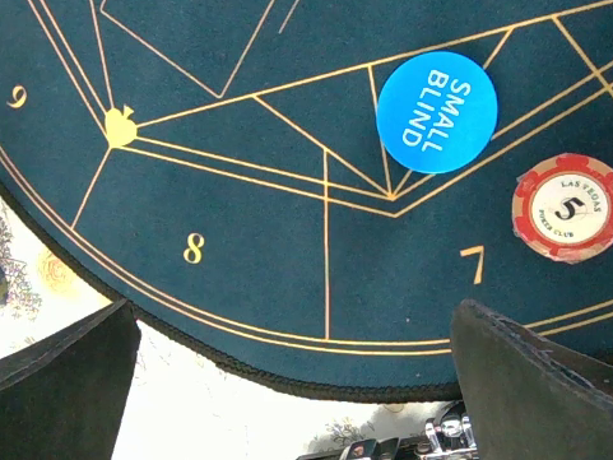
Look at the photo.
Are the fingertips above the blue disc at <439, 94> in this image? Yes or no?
No.

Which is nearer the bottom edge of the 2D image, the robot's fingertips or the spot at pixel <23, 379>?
The spot at pixel <23, 379>.

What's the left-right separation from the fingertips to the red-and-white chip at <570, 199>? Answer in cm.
right 10.4

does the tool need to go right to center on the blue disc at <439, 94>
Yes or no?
Yes.

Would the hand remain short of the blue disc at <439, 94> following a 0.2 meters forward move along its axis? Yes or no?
No.

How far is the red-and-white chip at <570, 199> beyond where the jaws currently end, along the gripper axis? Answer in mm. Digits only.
63

